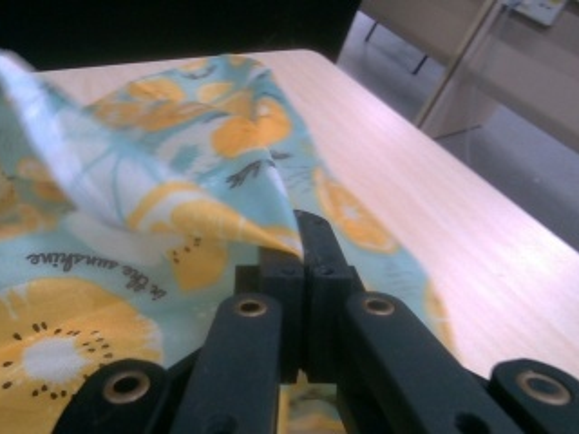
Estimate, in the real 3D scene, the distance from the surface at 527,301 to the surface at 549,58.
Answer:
Roughly 129.2 cm
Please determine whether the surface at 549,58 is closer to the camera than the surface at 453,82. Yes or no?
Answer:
Yes
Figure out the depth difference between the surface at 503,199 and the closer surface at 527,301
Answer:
Roughly 9.9 cm
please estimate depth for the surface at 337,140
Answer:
Roughly 44.3 cm
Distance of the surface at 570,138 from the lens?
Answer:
Roughly 137.5 cm
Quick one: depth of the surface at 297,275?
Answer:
Roughly 8.4 cm
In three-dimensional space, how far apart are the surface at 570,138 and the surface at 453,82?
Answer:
Roughly 43.9 cm
